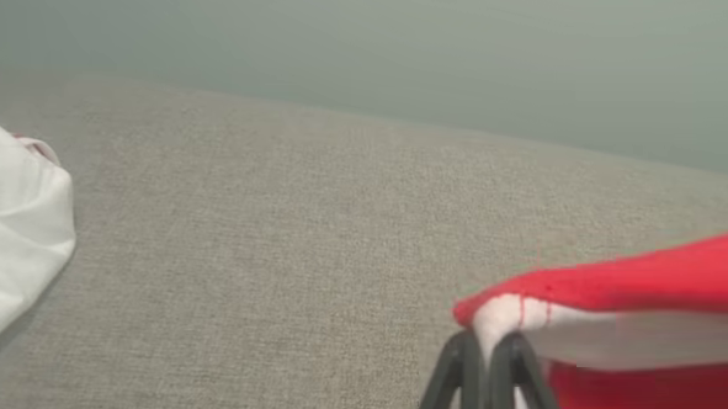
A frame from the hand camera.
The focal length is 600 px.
From the camera's viewpoint, the closer of point (179, 206) and point (281, 304) is point (281, 304).
From the camera's viewpoint, the closer of point (703, 64) and point (26, 133) is point (26, 133).
From the camera's viewpoint, the closer of point (89, 89) and point (38, 5) is point (89, 89).
The depth of point (710, 102) is 707 mm.
The direct distance between point (179, 206) and point (703, 64) works out to 646 mm.
The distance of point (710, 102) from point (281, 304) is about 676 mm.
